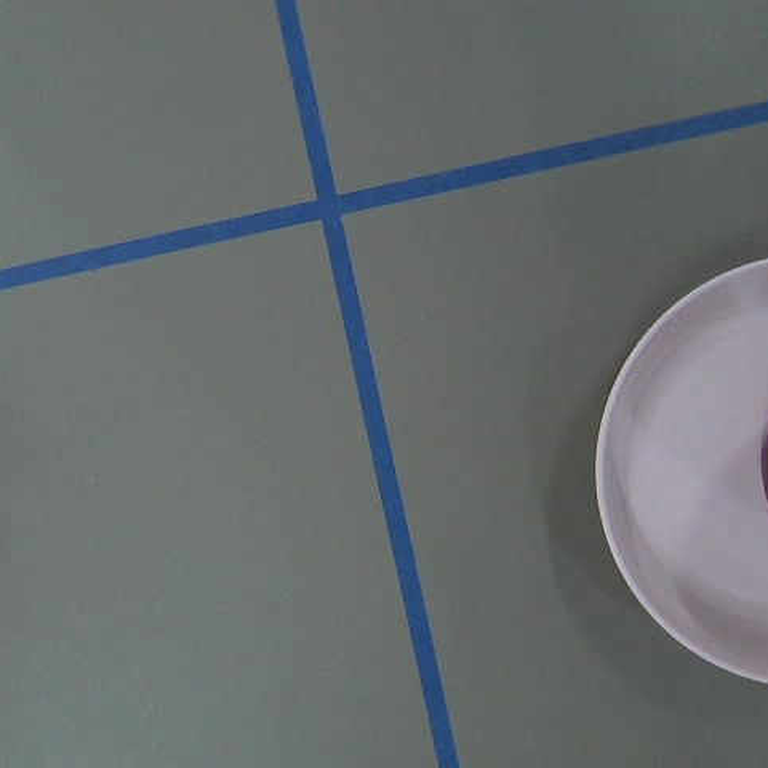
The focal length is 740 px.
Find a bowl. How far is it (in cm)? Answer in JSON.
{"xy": [754, 599], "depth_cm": 36.0}
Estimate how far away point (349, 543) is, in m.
0.374
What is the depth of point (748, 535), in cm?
36.1
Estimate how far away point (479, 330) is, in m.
0.372
